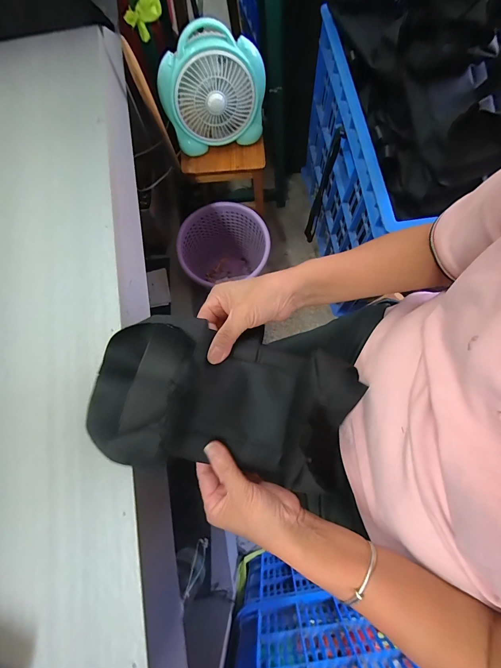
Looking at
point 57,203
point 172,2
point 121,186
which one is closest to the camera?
point 57,203

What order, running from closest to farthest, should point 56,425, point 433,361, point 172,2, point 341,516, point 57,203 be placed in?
point 433,361 < point 56,425 < point 341,516 < point 57,203 < point 172,2

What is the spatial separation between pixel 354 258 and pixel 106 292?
31.3 centimetres

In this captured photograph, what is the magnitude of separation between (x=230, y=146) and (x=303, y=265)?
2.094 ft

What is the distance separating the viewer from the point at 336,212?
2.926 feet

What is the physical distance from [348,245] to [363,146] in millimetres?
243

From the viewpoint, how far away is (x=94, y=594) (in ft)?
1.040

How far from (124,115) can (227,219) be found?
431 mm

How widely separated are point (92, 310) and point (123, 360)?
12.7 centimetres

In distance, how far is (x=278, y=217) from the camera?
1224mm

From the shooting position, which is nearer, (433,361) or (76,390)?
(433,361)

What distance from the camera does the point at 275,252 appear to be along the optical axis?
120.7 centimetres

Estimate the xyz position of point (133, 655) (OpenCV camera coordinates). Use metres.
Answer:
(-0.112, 0.310, 0.302)

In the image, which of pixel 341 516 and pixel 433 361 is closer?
pixel 433 361

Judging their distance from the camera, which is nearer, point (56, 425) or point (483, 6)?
point (56, 425)

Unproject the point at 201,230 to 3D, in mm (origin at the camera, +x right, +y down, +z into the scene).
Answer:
(-156, -333, 1007)

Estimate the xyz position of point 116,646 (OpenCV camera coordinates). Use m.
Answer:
(-0.129, 0.302, 0.303)

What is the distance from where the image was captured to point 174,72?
66.0 cm

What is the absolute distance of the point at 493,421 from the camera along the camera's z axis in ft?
0.763

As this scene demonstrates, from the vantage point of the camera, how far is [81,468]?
344 mm

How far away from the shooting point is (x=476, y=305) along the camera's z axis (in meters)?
0.251

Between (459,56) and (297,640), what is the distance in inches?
42.55

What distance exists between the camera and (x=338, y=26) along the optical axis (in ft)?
2.242
